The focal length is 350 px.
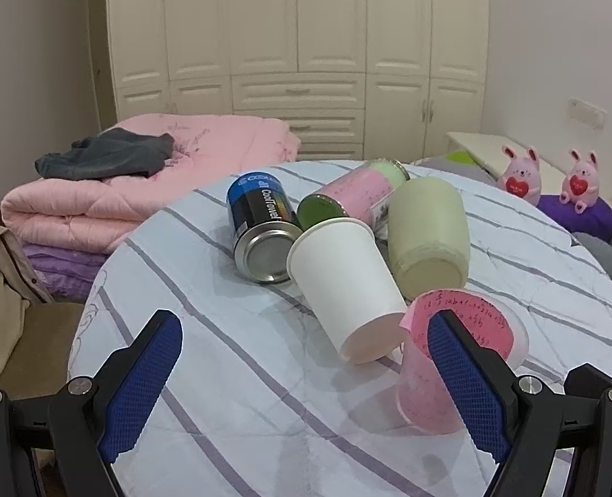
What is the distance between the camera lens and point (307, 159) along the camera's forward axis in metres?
2.085

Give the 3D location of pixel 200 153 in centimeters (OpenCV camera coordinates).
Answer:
(-35.0, -31.1, 108.9)

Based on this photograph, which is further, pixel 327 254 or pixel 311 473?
pixel 327 254

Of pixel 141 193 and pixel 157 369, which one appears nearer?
pixel 157 369

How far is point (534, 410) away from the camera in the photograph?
6.2 centimetres

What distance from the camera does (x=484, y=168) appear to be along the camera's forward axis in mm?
1273

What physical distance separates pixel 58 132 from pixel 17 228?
2366 millimetres

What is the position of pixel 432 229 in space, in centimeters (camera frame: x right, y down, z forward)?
(9.8, -1.3, 25.8)

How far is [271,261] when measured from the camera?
0.285 m

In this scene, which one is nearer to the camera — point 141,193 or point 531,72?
point 141,193

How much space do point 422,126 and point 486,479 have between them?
6.937ft

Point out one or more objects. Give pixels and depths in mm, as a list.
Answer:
- pink-green bottle (355, 192): 316 mm
- pale green jar (429, 232): 257 mm
- blue can (262, 226): 272 mm
- white paper cup (344, 288): 215 mm

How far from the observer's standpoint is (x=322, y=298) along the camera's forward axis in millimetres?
223

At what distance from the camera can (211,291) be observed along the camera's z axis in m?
0.287

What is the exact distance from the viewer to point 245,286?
11.55 inches

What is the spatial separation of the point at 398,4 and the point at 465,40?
18.56 inches

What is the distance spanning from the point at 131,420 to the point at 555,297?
33.2 cm

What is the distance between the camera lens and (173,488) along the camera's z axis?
144 mm
